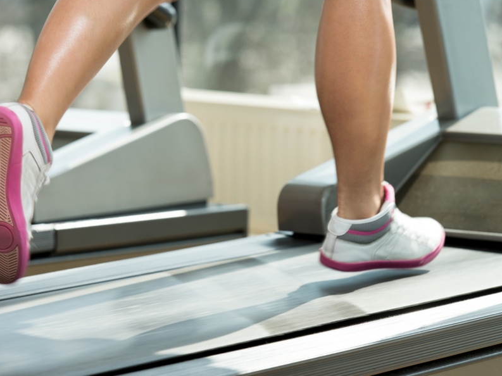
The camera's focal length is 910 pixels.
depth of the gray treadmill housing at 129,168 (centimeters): 219.9
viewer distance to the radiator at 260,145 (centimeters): 306.1
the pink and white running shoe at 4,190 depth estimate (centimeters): 122.1
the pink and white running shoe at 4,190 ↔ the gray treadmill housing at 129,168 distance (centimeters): 98.2
